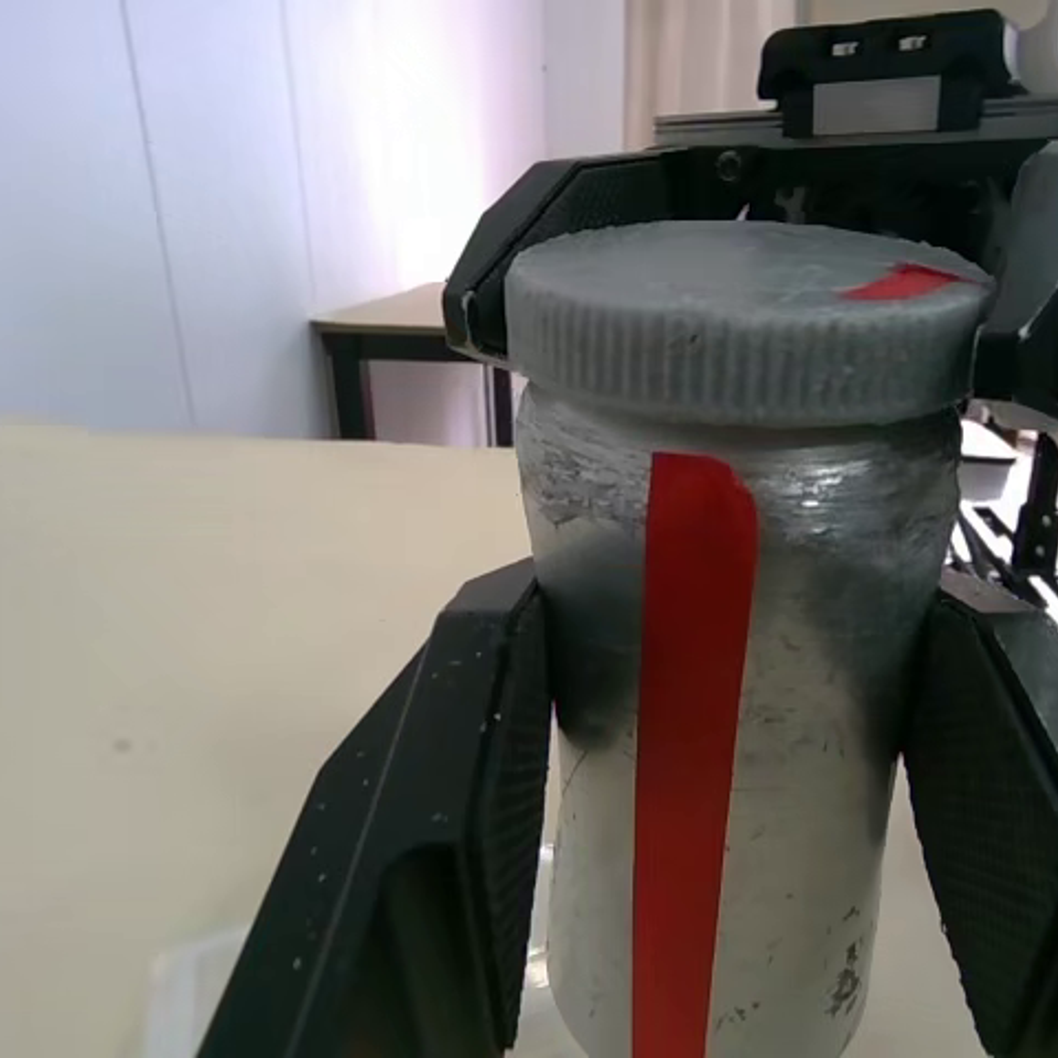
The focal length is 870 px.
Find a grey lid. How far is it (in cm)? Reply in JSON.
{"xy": [695, 320], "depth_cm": 6.5}
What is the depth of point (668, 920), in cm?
8.7
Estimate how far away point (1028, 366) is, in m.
0.075
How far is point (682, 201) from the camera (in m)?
0.144
